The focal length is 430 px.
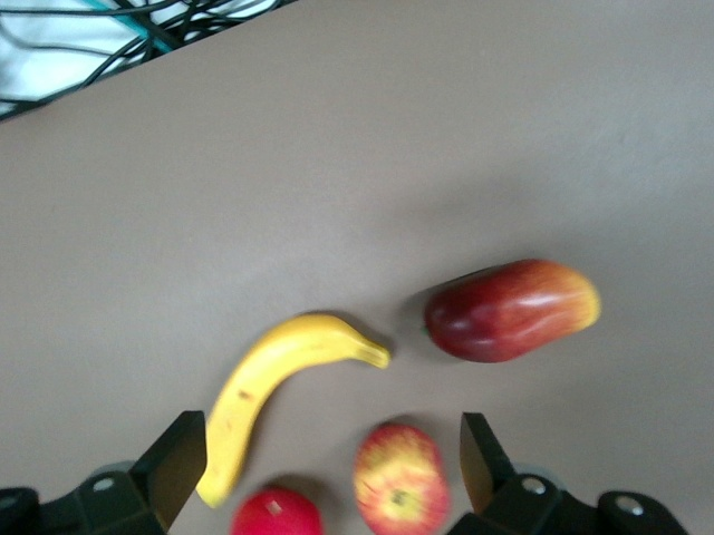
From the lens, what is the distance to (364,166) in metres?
0.34

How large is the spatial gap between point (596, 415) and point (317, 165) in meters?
0.30

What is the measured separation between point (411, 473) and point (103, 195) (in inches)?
12.81

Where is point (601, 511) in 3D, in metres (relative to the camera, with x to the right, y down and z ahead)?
(0.054, 0.053, 0.096)

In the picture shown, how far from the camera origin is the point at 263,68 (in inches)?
13.64

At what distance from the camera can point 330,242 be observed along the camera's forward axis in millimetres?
347

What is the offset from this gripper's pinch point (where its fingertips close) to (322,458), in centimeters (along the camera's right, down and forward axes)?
(-2.1, 9.2, 19.1)

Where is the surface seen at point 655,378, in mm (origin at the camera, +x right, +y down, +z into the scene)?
(231, 83, 335)

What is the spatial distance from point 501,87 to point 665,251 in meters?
0.18

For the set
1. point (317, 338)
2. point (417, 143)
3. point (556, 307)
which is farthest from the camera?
point (417, 143)

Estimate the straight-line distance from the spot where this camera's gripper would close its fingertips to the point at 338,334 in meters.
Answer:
0.15

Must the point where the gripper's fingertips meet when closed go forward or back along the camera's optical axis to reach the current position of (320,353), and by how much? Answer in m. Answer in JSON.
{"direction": "forward", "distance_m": 0.152}

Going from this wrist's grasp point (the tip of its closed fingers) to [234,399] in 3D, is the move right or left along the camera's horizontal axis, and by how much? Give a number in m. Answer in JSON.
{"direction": "left", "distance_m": 0.082}

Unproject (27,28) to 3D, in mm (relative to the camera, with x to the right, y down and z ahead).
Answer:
(-280, -205, 362)

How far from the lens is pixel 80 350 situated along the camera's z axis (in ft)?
1.19

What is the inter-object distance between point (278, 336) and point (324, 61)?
21.8 centimetres

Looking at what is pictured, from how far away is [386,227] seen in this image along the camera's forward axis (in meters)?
0.34

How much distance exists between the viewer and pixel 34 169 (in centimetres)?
36.1

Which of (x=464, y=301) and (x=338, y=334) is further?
(x=338, y=334)

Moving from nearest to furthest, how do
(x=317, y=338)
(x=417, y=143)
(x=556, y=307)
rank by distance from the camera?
1. (x=556, y=307)
2. (x=317, y=338)
3. (x=417, y=143)

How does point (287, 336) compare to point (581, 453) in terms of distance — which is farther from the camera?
point (581, 453)

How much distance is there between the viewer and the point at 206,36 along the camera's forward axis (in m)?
0.36

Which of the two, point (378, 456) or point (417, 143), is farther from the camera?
point (417, 143)

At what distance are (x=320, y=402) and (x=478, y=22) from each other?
1.069ft

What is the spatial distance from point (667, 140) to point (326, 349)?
0.992 feet

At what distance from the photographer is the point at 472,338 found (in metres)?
0.29

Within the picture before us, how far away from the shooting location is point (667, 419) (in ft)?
1.10
